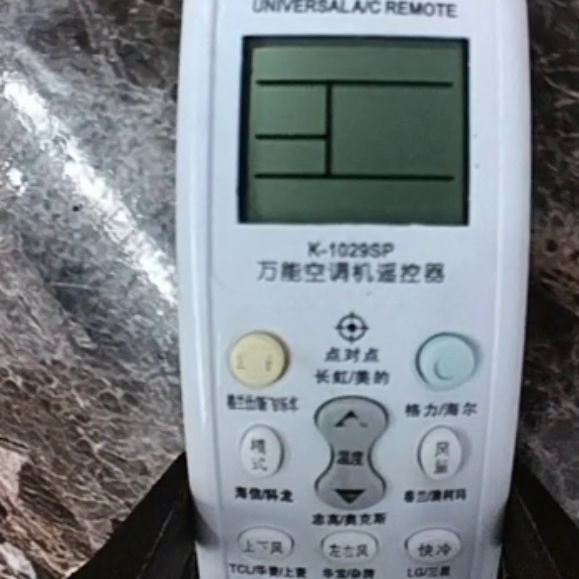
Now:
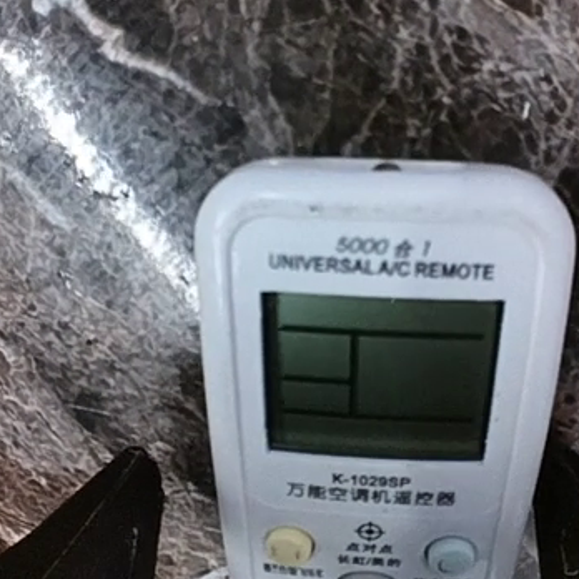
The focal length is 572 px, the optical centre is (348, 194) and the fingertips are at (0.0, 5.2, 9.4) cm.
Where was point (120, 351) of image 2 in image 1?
[105, 215]
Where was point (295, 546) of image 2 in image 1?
[265, 357]
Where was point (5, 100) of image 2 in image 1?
out of view
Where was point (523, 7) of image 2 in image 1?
out of view
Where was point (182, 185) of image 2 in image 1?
[173, 42]
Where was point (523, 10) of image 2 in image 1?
out of view
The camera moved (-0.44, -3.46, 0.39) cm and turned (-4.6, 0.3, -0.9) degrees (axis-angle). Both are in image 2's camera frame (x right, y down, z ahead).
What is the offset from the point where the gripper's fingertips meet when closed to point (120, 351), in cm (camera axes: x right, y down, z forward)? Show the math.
Match in image 1: (105, 215)
Lens distortion: large, but it has little effect on this depth
Without the rotation = (105, 215) rotated by (4.6, -0.3, 0.9) degrees = (101, 165)
Disparity in y = 165 - 351 = -186 px
Pixels from centre = 165 - 194 = -29 px
Depth = (focal length * move down - pixels from centre * move ahead) / disparity = (572 * (-3.46) - (-29) * 0.39) / (-186) = (-1979.12 - (-11.31)) / (-186) = -1967.81 / (-186) = 10.6 cm
Right of the camera: about -4.6 cm
Down from the camera: about 3.2 cm
Offset = (right, down, depth) - fingertips = (-4.6, 3.2, 10.6) - (0.0, 5.2, 9.4) = (-4.6, -2.0, 1.2) cm
Between the fingers? no
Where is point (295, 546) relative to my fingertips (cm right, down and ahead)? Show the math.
Match in image 1: (265, 357)
Lens distortion: too large to triangulate
Estimated depth: about 7.7 cm
Right of the camera: about -0.8 cm
Down from the camera: about 5.5 cm
Offset = (right, down, depth) - fingertips = (-0.8, 5.5, 7.7) - (0.0, 5.2, 9.4) = (-0.8, 0.3, -1.7) cm
Between the fingers? yes
